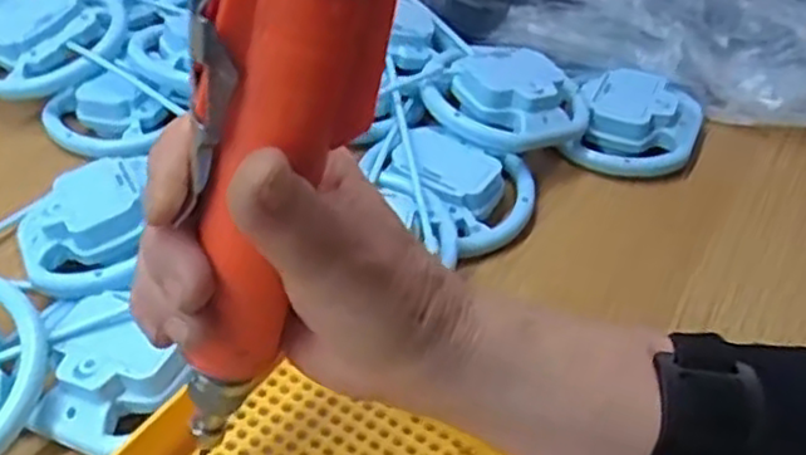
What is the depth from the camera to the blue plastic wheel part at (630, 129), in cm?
53.0
